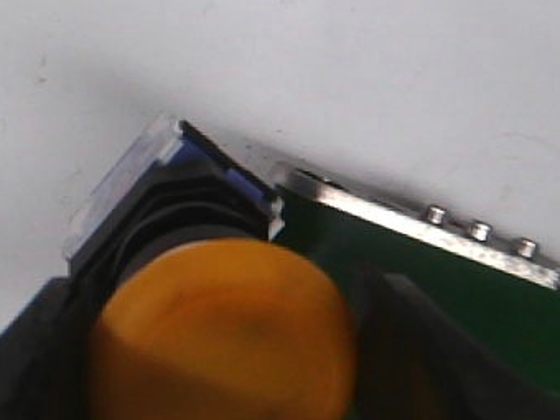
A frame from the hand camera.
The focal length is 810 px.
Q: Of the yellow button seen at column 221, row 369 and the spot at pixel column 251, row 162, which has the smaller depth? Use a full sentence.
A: Looking at the yellow button seen at column 221, row 369 and the spot at pixel column 251, row 162, the camera sits closer to the yellow button seen at column 221, row 369.
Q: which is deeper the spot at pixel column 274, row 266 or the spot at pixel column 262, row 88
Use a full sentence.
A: Between the spot at pixel column 274, row 266 and the spot at pixel column 262, row 88, the greater distance from the camera belongs to the spot at pixel column 262, row 88.
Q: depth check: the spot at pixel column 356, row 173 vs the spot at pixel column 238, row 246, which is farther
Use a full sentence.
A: For the spot at pixel column 356, row 173 versus the spot at pixel column 238, row 246, the deeper object is the spot at pixel column 356, row 173.
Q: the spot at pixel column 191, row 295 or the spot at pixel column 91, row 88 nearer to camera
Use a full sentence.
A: Looking at the spot at pixel column 191, row 295 and the spot at pixel column 91, row 88, what sits nearer the lens is the spot at pixel column 191, row 295.
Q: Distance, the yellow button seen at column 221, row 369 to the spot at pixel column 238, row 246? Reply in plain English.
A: Straight-line distance, the yellow button seen at column 221, row 369 to the spot at pixel column 238, row 246: 0.7 inches.
